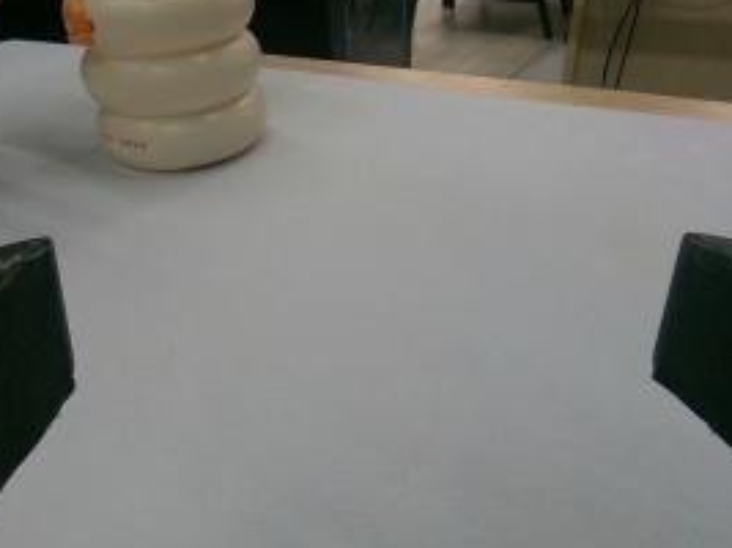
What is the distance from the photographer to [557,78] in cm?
274.0

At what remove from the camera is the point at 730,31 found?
4.347 feet

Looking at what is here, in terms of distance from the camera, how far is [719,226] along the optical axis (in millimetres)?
276

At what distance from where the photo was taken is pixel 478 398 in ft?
0.63

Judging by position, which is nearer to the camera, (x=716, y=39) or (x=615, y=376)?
(x=615, y=376)

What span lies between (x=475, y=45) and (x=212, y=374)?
11.192ft

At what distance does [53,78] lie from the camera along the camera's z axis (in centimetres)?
50.4

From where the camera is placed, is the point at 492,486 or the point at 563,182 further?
the point at 563,182

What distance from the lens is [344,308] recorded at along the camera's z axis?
0.23 meters

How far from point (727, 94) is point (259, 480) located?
154.5 centimetres

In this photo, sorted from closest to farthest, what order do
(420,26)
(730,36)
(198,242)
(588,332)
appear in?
(588,332) → (198,242) → (730,36) → (420,26)

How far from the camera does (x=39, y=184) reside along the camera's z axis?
32.9cm

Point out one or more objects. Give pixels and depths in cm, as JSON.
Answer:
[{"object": "holder", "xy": [168, 64], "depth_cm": 30.0}]

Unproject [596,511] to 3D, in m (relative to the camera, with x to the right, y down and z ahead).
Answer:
(0.060, 0.062, 0.160)

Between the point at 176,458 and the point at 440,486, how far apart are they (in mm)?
77

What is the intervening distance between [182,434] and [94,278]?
0.345 ft

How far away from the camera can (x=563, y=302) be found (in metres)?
0.23

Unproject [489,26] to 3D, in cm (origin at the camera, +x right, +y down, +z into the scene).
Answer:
(73.9, -150.1, 365.0)
